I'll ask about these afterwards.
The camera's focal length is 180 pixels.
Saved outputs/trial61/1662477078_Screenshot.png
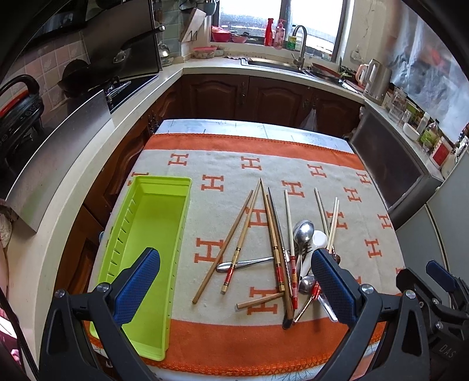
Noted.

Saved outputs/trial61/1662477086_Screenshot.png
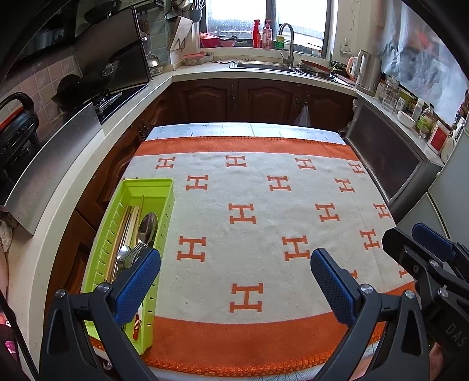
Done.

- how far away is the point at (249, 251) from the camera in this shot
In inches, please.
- 11.0 in
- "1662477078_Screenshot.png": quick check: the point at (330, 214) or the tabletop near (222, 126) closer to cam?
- The point at (330, 214)
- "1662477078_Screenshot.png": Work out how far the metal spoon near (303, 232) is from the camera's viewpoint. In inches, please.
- 11.9 in
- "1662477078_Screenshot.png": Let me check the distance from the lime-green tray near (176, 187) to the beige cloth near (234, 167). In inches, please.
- 5.7 in
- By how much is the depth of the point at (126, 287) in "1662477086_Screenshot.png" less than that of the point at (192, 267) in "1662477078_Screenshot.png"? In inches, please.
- 7.8 in
